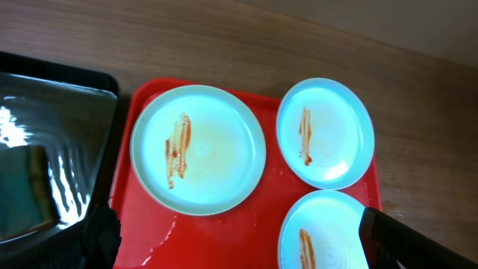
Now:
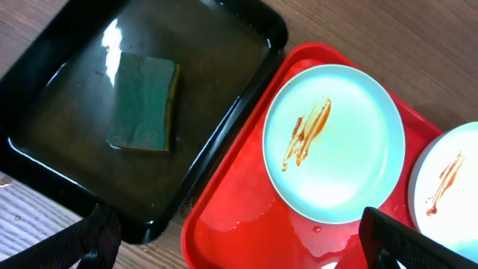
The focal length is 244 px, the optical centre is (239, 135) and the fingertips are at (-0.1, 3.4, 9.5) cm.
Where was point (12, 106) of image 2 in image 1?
out of view
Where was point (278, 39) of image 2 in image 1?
[116, 89]
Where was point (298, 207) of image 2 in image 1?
[198, 211]
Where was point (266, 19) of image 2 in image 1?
[97, 79]
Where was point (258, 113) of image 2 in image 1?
[126, 152]
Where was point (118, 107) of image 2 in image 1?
out of view
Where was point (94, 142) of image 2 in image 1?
out of view
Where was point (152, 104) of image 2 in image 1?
[14, 188]
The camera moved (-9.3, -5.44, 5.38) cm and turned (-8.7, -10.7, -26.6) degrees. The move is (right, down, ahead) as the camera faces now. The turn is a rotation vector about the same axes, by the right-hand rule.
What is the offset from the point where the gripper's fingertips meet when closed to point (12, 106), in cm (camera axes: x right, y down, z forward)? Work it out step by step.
Match in image 1: out of view, so can't triangulate
Estimated depth ≈ 22.3 cm
Right of the camera ≈ -21.1 cm
Down from the camera ≈ -2.7 cm
Offset = (right, down, depth) - fingertips = (-21.1, -2.7, 22.3) - (-0.1, 3.4, 9.5) = (-21.0, -6.1, 12.8) cm
Between the fingers? no
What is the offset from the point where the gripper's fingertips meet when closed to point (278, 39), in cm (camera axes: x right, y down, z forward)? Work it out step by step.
Match in image 1: (116, 89)
Lens distortion: small
With the camera's turn undone = (116, 89) rotated by (8.7, 10.7, 26.6) degrees = (203, 14)
Parallax in x = 203 - 278 = -75 px
Pixels from centre = 203 - 239 = -36 px
Depth = (focal length * move right - pixels from centre * move ahead) / parallax = (244 * (-9.3) - (-36) * 5.38) / (-75) = (-2269.2 - (-193.68)) / (-75) = -2075.52 / (-75) = 27.7 cm
Right of the camera = (x - centre x) * depth / focal length = (278 - 239) * 27.7 / 244 = 4.4 cm
Down from the camera = (y - centre y) * depth / focal length = (39 - 135) * 27.7 / 244 = -10.9 cm
Offset = (right, down, depth) - fingertips = (4.4, -10.9, 27.7) - (-0.1, 3.4, 9.5) = (4.5, -14.3, 18.2) cm
Between the fingers? no
